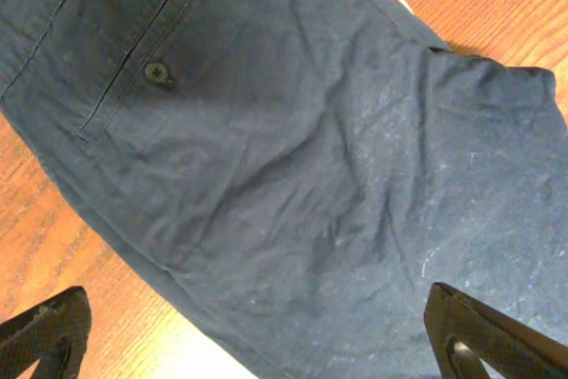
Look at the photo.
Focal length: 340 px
With the picture turned half a revolution, where would the gripper lie relative to the dark button located at (156, 68), left or right?
A) left
B) right
Answer: A
In standard image coordinates, is the x value of the dark button located at (156, 68) greater than half the image width?
A) no
B) yes
Answer: A
